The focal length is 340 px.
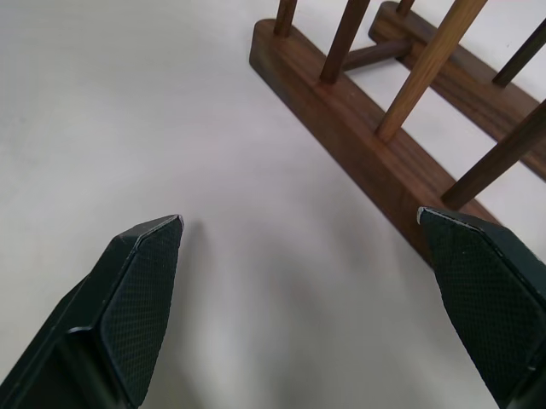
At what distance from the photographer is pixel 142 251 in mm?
72

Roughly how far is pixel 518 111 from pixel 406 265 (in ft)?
0.379

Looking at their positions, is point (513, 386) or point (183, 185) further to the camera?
point (183, 185)

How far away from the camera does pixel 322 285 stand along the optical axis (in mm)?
108

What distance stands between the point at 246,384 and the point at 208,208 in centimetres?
5.6

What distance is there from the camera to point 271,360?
0.093m

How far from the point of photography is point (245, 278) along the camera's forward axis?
10.5cm

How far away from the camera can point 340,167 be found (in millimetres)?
142

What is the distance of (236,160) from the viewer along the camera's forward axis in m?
0.131

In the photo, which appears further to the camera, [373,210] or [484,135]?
[484,135]

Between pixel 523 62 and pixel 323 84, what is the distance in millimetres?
112

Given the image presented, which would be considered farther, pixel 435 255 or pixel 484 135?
pixel 484 135

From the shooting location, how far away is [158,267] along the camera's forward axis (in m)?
0.081

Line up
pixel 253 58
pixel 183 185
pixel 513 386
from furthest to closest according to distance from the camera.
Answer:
pixel 253 58 → pixel 183 185 → pixel 513 386

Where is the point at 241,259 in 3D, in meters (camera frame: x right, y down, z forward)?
(-0.009, 0.017, 0.108)

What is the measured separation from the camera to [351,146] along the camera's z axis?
0.135m

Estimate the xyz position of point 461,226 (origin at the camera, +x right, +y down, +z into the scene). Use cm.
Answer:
(4.6, 0.5, 8.0)

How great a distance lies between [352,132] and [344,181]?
20 mm

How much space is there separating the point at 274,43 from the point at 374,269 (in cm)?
11.0

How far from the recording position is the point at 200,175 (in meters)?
0.123

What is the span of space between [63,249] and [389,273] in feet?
0.337

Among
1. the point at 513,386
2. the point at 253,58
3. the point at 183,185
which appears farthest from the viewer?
the point at 253,58

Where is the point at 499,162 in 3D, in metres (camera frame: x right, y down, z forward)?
(0.069, -0.013, 0.101)
